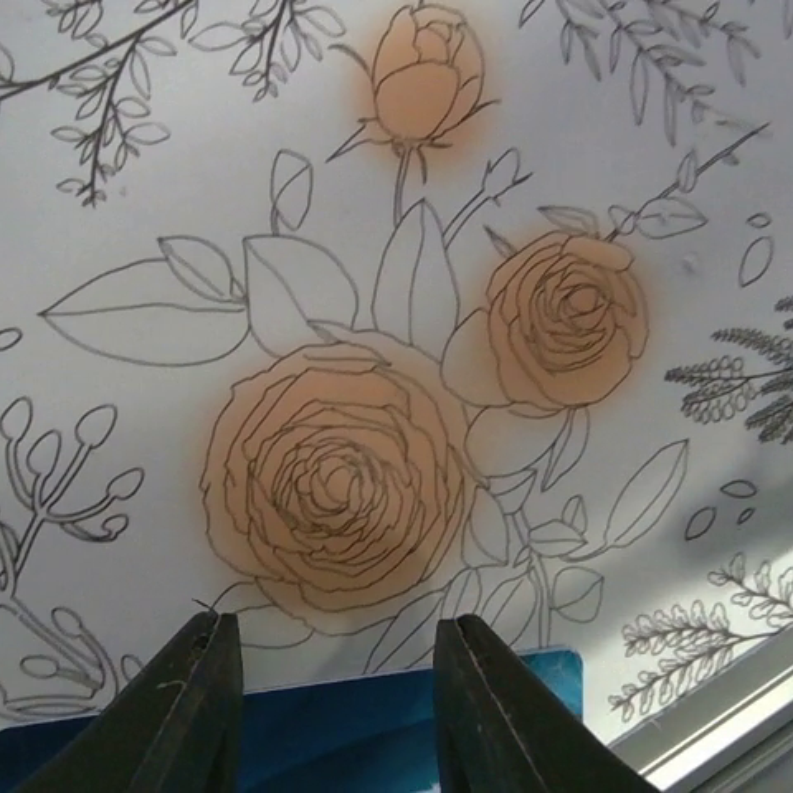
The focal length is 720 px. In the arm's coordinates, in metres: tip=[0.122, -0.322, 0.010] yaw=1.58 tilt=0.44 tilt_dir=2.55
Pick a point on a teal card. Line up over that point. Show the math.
Teal card: pixel (332, 736)
Where the gripper would land: (329, 634)
Gap right in the picture: about 0.000 m
Gap up in the picture: about -0.014 m
Picture right, in the arm's axes = (cos(yaw), sin(yaw)) = (cos(1.58), sin(1.58)) = (-0.009, 1.000)
Picture up, in the arm's axes = (-sin(yaw), cos(yaw)) = (-1.000, -0.009)
Move = gap right * picture right + gap up * picture up = 0.000 * (-0.009, 1.000) + (-0.014) * (-1.000, -0.009) = (0.014, 0.000) m
Target = tip + move = (0.122, -0.322) + (0.014, 0.000) = (0.136, -0.322) m
Length of the move = sqrt(0.014^2 + 0.000^2) = 0.014 m
Lined up before the move (within 0.02 m)? 0.014 < 0.02, so yes
